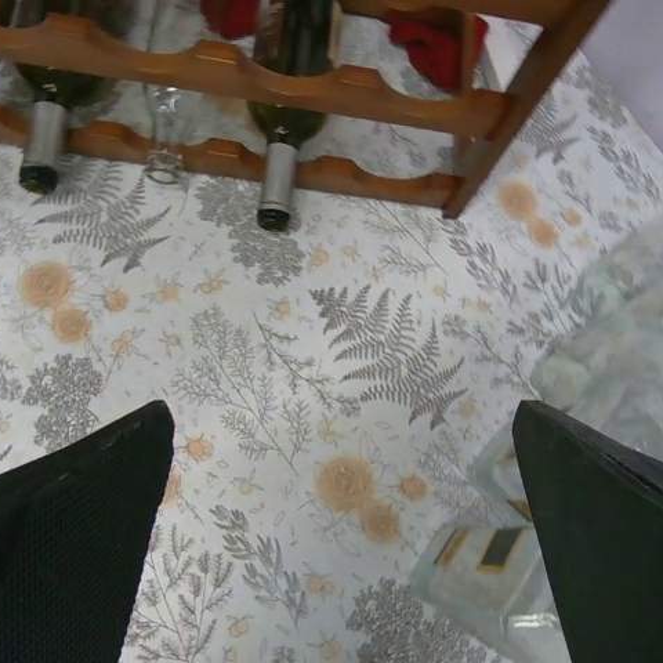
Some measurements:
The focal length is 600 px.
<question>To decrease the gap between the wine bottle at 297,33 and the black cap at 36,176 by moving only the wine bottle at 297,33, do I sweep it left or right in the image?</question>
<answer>Left.</answer>
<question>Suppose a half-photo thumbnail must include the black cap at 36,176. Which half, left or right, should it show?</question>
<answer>Left.</answer>
